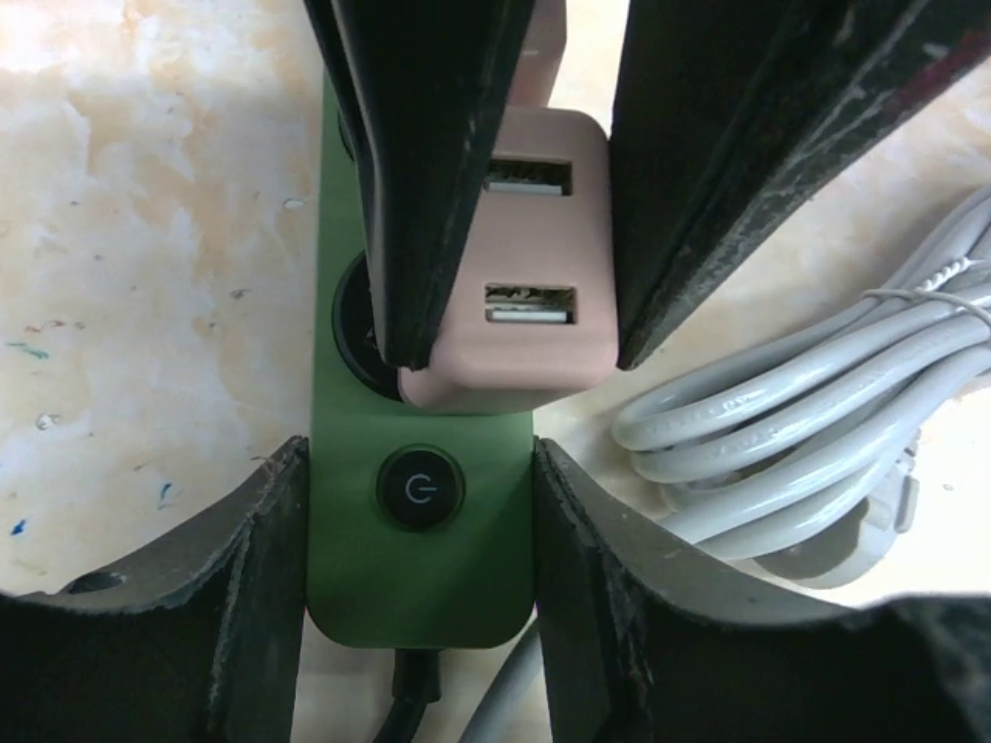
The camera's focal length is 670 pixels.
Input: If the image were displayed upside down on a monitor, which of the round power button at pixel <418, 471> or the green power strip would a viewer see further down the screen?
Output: the round power button
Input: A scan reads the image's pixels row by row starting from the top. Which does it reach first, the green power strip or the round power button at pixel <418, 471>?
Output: the round power button
